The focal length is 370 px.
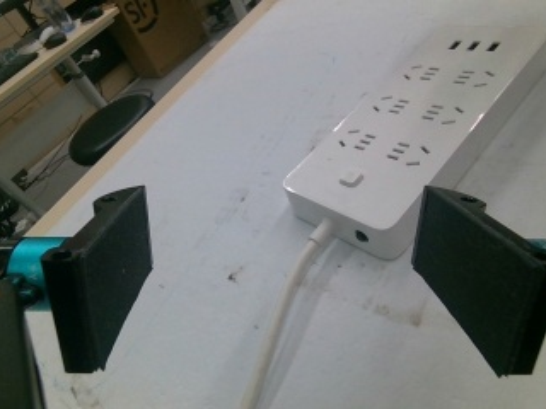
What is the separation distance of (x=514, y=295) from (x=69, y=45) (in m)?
1.53

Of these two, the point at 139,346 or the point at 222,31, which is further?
the point at 222,31

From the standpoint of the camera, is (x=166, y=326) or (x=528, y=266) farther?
(x=166, y=326)

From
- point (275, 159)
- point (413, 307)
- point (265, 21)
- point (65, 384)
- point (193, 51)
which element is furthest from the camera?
point (193, 51)

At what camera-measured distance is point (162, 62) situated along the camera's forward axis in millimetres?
2437

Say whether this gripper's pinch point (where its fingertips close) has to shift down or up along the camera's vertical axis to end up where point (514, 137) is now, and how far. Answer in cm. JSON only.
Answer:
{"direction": "up", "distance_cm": 5.3}

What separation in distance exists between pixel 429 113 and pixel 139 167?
0.30 metres

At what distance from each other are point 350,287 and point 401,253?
0.04m

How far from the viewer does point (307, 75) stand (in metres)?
0.41

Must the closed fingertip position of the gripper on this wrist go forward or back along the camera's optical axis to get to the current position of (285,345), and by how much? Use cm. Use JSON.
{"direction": "forward", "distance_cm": 9.7}

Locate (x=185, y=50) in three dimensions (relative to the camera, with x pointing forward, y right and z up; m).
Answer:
(2.543, -0.616, 1.078)

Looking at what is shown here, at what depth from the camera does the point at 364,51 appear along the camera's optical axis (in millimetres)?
407

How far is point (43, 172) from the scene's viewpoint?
2058 mm

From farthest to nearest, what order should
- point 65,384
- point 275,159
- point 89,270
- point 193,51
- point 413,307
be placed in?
1. point 193,51
2. point 275,159
3. point 65,384
4. point 413,307
5. point 89,270

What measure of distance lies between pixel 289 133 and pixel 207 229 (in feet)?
0.40

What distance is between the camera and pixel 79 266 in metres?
0.06

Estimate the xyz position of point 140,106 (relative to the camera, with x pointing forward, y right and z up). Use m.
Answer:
(1.129, -0.413, 0.306)

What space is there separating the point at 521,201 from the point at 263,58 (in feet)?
1.18

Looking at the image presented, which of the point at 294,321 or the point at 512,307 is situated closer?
the point at 512,307

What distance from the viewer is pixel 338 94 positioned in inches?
14.47

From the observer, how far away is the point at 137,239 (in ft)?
0.30

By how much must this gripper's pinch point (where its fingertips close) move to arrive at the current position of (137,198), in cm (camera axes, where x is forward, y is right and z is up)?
(-2.2, -3.7, 0.9)

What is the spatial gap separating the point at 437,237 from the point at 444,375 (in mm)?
111

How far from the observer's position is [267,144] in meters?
0.35

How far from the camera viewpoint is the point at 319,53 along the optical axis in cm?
43.9

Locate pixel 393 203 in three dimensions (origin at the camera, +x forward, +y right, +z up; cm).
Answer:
(21.6, 6.8, 0.1)

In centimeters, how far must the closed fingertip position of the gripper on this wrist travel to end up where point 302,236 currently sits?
14.9
